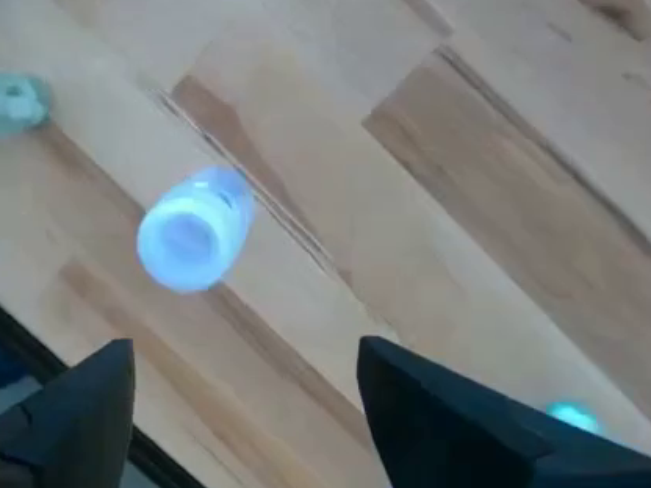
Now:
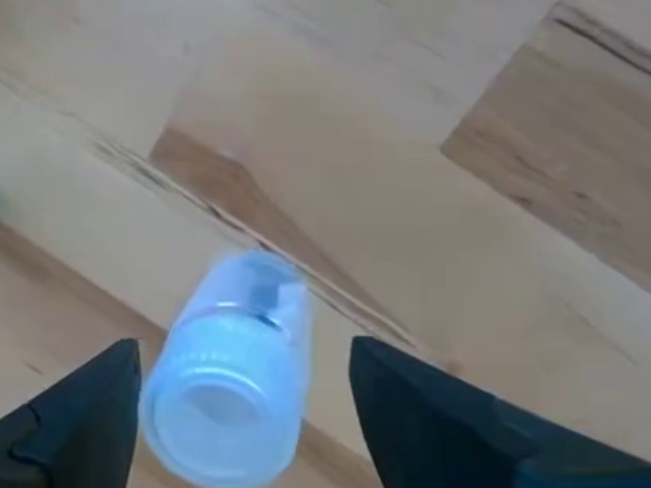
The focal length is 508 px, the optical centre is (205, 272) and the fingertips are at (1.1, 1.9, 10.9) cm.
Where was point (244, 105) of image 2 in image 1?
[242, 69]
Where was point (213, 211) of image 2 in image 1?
[207, 138]
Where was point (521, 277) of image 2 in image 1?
[400, 218]
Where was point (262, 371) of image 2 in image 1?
[217, 221]
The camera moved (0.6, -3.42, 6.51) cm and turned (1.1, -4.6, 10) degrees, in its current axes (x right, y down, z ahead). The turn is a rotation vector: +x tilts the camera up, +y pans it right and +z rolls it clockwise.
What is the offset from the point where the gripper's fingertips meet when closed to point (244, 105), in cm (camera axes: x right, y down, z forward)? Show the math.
Match in image 1: (242, 69)
Lens distortion: small
Without the rotation = (242, 69) rotated by (-1.1, 4.6, -10) degrees = (248, 72)
Parallax in y = 72 - 105 = -33 px
Pixels from centre = 72 - 272 = -200 px
Depth = (focal length * move down - pixels from centre * move ahead) / parallax = (508 * (-3.42) - (-200) * 6.51) / (-33) = (-1737.36 - (-1302)) / (-33) = -435.36 / (-33) = 13.2 cm
Right of the camera = (x - centre x) * depth / focal length = (244 - 205) * 13.2 / 508 = 1.0 cm
Down from the camera = (y - centre y) * depth / focal length = (105 - 272) * 13.2 / 508 = -4.3 cm
From the fingertips = (right, down, depth) - fingertips = (1.0, -4.3, 13.2) - (1.1, 1.9, 10.9) = (-0.1, -6.2, 2.3) cm
Would closing now pinch that exact spot? no
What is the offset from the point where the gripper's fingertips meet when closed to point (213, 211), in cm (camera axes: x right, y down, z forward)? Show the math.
Match in image 1: (207, 138)
Lens distortion: small
Without the rotation = (207, 138) rotated by (-1.1, 4.6, -10) degrees = (225, 146)
Parallax in y = 146 - 211 = -65 px
Pixels from centre = 146 - 272 = -126 px
Depth = (focal length * move down - pixels from centre * move ahead) / parallax = (508 * (-3.42) - (-126) * 6.51) / (-65) = (-1737.36 - (-820.26)) / (-65) = -917.1 / (-65) = 14.1 cm
Right of the camera = (x - centre x) * depth / focal length = (213 - 205) * 14.1 / 508 = 0.2 cm
Down from the camera = (y - centre y) * depth / focal length = (211 - 272) * 14.1 / 508 = -1.7 cm
From the fingertips = (right, down, depth) - fingertips = (0.2, -1.7, 14.1) - (1.1, 1.9, 10.9) = (-0.9, -3.6, 3.2) cm
Would closing now pinch that exact spot? no
